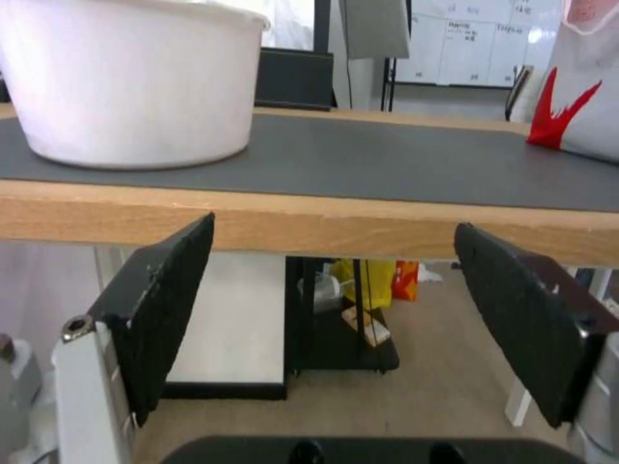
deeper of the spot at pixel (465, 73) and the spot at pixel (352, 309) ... The spot at pixel (465, 73)
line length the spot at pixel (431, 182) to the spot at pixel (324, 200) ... 0.110m
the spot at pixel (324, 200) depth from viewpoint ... 0.227m
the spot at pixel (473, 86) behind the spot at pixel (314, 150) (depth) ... 2.441m
